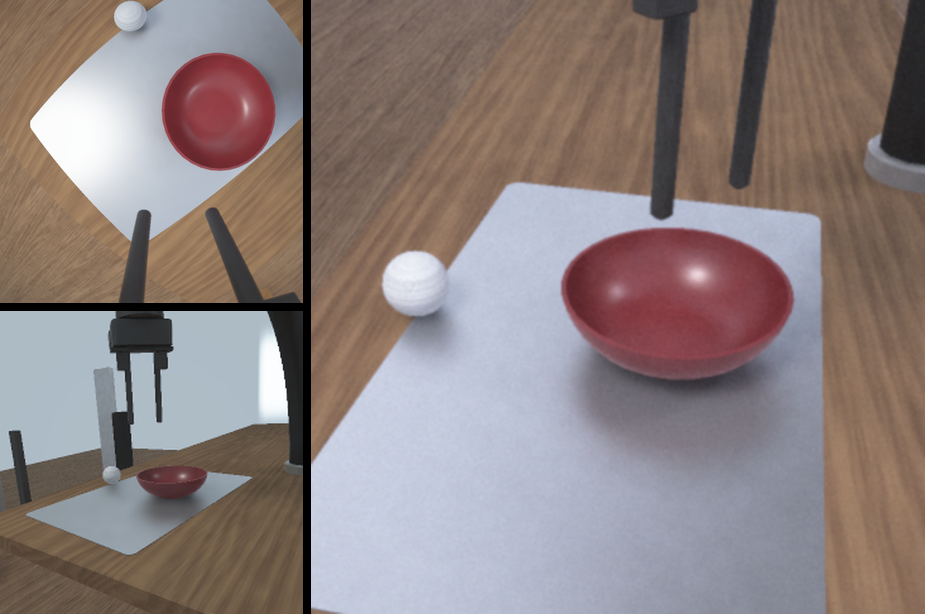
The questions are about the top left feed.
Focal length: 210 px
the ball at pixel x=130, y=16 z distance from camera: 21.6 centimeters
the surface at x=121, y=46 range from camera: 26.2 centimeters
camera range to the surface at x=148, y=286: 125.8 centimeters
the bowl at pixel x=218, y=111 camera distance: 26.7 centimeters
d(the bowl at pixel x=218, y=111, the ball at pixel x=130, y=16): 17.0 centimeters
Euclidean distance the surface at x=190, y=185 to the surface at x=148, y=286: 132.2 centimeters
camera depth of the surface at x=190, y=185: 29.3 centimeters
